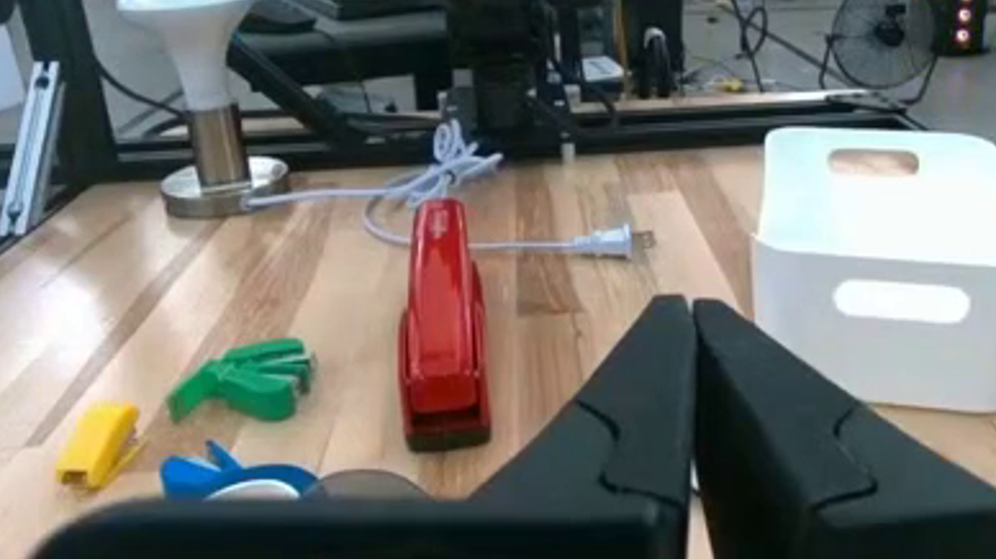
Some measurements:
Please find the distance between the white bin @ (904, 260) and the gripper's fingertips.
Something like 29.3 cm.
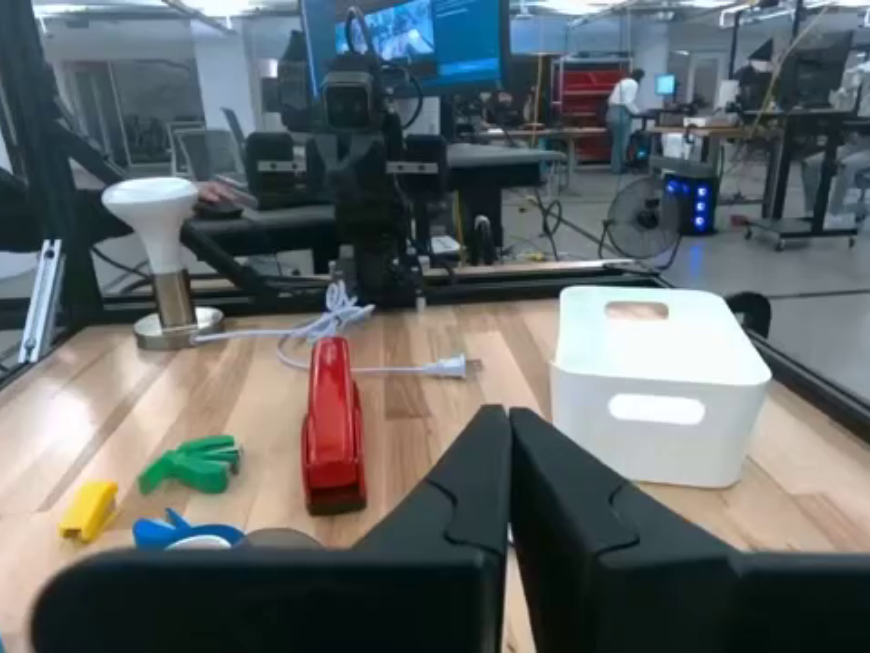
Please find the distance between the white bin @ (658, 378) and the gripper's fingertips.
Something like 29.3 cm.
